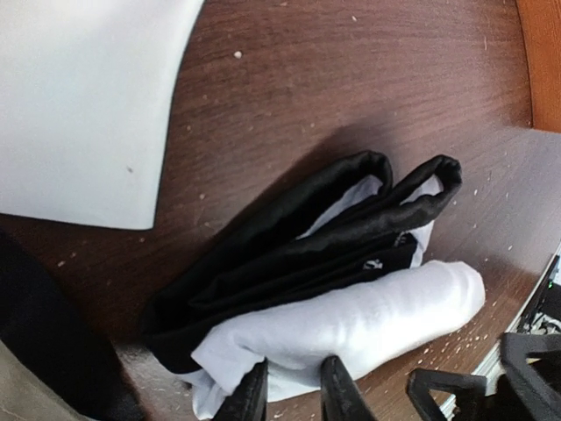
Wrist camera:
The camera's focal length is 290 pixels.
Along the camera's viewing axis, point [323, 111] is 3.9 in out.
From the lens, point [350, 117] is about 4.1 in away.
The estimated distance from point [166, 407] to point [151, 117] is 4.3 in.
As the crow flies, point [139, 186] to point [230, 68] is 1.7 in.
The camera is separated from point [139, 186] by 2.7 in.
